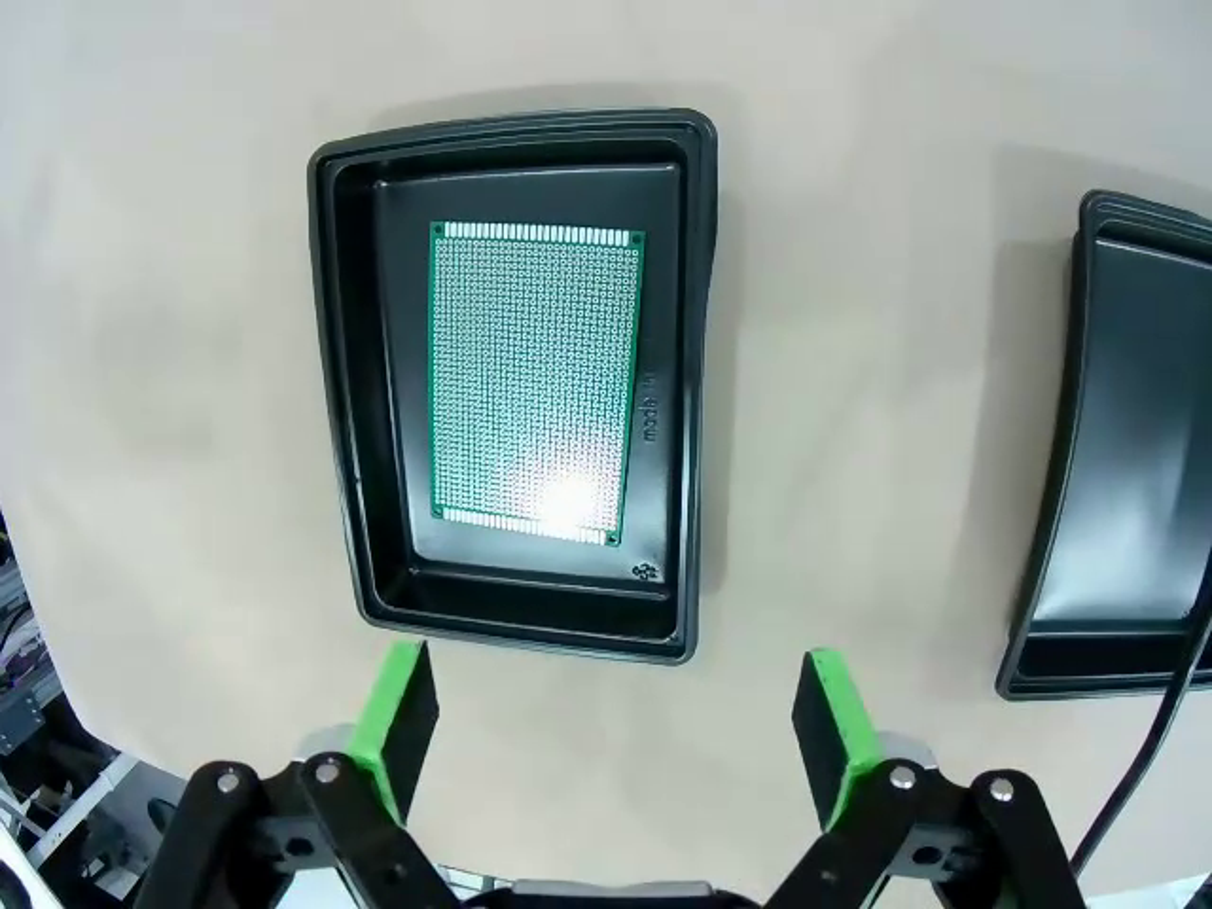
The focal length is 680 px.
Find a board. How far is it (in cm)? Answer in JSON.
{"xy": [533, 362], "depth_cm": 24.7}
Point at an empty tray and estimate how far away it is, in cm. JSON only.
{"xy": [1135, 476], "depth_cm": 21.4}
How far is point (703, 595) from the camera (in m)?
0.267
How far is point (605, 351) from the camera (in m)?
0.240
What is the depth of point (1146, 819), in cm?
26.8
